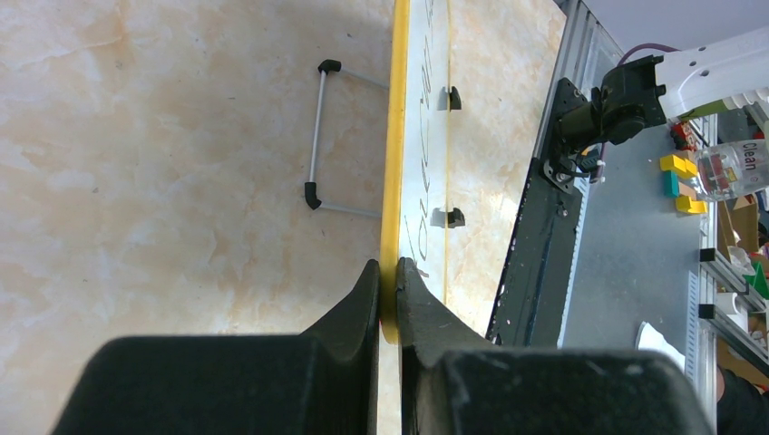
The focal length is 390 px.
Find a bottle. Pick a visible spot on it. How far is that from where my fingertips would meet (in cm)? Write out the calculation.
Where the fingertips would meet: at (390, 268), depth ≈ 14.9 cm
Bottle: at (733, 163), depth ≈ 79.2 cm
Ahead = object depth − fingertip depth = 79.2 − 14.9 = 64.3 cm
Right of the fingertips ≈ 70.1 cm
Down from the fingertips ≈ -13.0 cm
Straight-line distance = √(ahead² + right² + down²) = √(64.3² + 70.1² + (-13.0)²) = 96.0 cm
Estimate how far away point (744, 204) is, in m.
1.028
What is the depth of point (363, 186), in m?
0.401
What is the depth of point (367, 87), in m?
0.426
